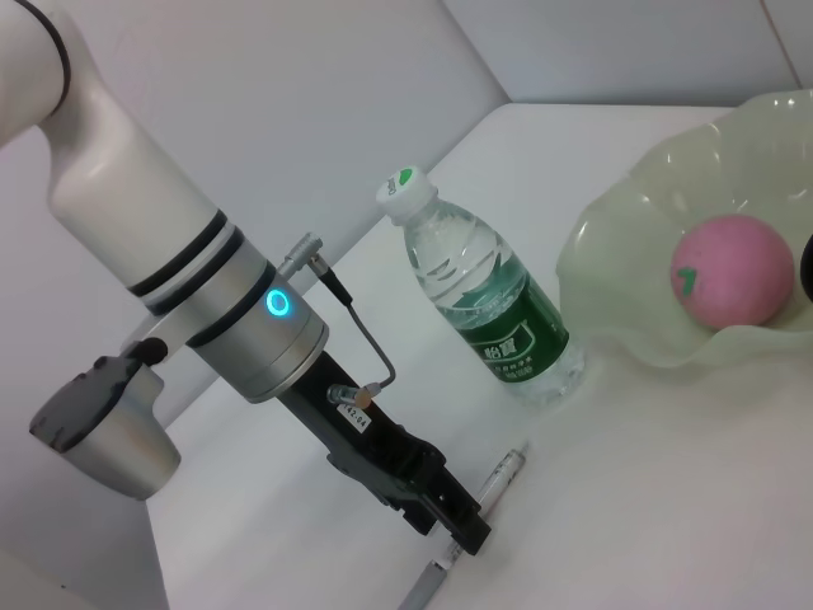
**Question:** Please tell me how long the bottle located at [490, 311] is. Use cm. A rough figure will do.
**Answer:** It's 18 centimetres long.

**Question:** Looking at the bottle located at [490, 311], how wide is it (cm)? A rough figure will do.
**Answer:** 6 centimetres, roughly.

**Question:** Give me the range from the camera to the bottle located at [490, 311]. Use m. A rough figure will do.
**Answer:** I'd estimate 0.46 metres.

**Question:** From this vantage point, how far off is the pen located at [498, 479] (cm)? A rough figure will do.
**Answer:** I'd say 47 centimetres.

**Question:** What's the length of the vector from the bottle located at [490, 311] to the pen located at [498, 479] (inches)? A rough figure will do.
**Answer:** Around 4 inches, point to point.

